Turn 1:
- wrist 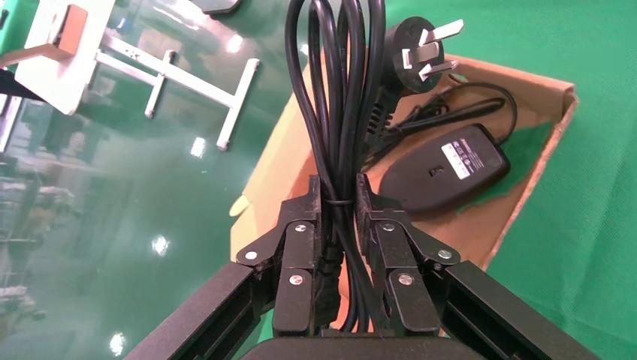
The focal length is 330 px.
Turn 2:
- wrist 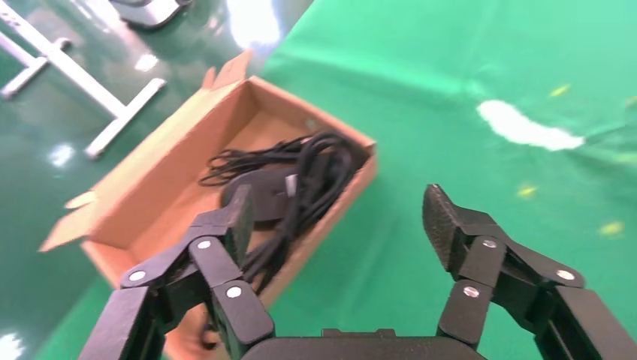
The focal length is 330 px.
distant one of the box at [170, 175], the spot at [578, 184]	The box at [170, 175].
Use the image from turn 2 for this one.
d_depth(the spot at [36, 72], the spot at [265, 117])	139.7 centimeters.
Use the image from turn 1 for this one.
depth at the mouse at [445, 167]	28.3 centimeters.
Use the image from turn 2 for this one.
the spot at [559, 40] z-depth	36.5 centimeters.
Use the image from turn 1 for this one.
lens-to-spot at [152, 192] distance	187.2 centimeters.
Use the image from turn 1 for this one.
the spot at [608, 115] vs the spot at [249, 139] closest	The spot at [608, 115].
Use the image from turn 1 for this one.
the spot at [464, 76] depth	28.1 centimeters.
